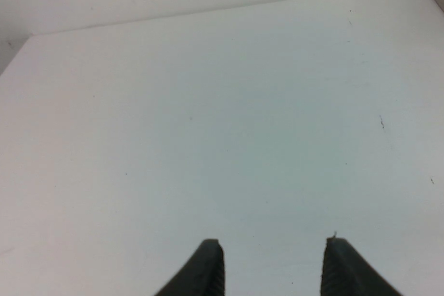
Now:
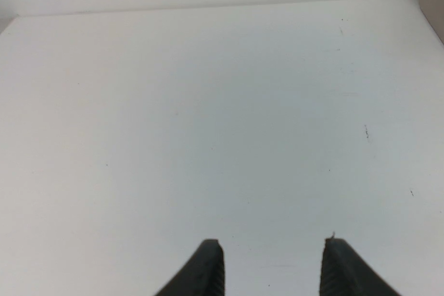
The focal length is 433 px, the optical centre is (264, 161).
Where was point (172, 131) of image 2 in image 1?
[187, 136]
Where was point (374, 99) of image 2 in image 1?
[386, 89]
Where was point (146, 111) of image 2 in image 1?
[160, 119]
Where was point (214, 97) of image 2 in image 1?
[226, 100]
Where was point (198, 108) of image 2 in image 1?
[211, 111]
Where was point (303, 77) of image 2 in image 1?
[313, 72]
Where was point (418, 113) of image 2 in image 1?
[433, 100]
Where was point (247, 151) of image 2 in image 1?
[261, 150]
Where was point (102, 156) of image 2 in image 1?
[120, 166]
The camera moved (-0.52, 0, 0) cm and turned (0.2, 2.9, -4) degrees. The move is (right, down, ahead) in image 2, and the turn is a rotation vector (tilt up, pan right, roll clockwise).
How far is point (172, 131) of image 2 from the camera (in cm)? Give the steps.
Same point in image 1: (187, 136)
Lens distortion: small
Without the rotation = (187, 136) rotated by (-0.2, -2.9, 4) degrees = (166, 131)
Parallax in x = 166 − 172 = -6 px, too small to triangulate
Depth by eye ≈ 36.7 cm
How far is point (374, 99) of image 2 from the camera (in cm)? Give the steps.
Same point in image 1: (386, 89)
Lens distortion: small
Without the rotation = (386, 89) rotated by (-0.2, -2.9, 4) degrees = (367, 99)
Parallax in x = 367 − 374 = -7 px, too small to triangulate
Depth by eye ≈ 38.9 cm
